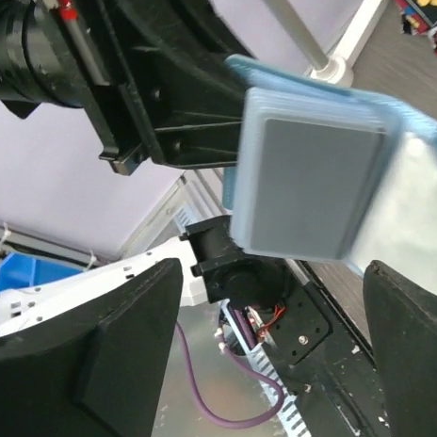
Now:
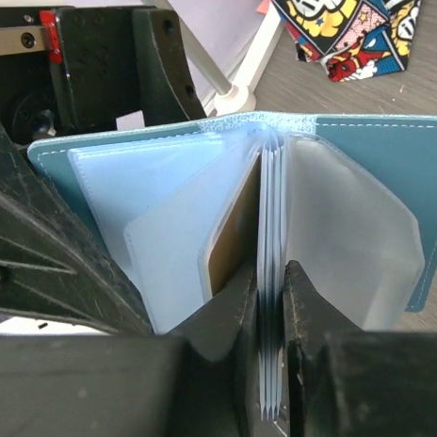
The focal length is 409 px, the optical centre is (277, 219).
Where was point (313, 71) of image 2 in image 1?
[417, 44]
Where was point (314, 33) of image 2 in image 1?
[423, 2]
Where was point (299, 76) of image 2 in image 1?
[401, 50]
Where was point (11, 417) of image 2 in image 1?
on the gripper
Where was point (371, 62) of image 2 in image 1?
out of view
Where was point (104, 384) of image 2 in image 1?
on the gripper
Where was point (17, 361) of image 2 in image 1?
on the gripper
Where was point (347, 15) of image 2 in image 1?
out of view
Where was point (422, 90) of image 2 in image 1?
out of view
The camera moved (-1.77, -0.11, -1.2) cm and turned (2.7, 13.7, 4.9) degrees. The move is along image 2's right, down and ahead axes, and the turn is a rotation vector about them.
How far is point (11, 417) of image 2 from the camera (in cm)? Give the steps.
Same point in image 1: it moves with the camera, so can't triangulate
Depth ≈ 3.0 cm
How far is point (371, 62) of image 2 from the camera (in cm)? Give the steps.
Same point in image 1: out of view, so can't triangulate
Depth ≈ 54.1 cm
